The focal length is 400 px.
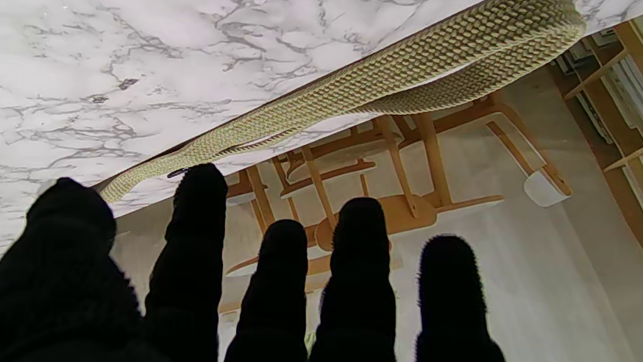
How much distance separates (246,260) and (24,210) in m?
0.327

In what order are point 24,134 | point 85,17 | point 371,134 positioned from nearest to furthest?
point 85,17
point 24,134
point 371,134

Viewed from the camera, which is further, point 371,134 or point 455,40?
point 371,134

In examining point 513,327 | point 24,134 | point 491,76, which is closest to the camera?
point 24,134

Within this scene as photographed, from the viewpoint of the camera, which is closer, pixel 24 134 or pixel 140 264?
pixel 24 134

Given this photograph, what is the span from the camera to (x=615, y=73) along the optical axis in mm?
637

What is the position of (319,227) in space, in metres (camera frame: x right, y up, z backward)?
(-0.006, -0.072, -0.632)

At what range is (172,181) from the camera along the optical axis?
465 mm

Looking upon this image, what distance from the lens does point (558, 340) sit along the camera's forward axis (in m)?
0.563

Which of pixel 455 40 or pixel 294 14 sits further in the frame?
pixel 455 40

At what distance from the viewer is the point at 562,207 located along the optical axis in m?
0.603

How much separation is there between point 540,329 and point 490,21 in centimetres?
44.9

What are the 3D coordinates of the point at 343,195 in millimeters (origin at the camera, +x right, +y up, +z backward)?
(30, -22, -639)

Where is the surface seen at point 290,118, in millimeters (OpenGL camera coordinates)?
(-27, 51, -332)

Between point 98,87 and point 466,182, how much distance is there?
530mm

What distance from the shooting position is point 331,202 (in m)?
0.638

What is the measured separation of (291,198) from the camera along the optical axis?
65.1 centimetres

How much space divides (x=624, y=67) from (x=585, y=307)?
0.342 metres

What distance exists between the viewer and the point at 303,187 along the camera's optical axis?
65.0cm

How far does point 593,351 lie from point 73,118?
0.636m

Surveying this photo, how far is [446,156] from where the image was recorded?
63.7 cm

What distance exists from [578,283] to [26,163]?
0.647 meters

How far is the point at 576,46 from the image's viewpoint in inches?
25.50
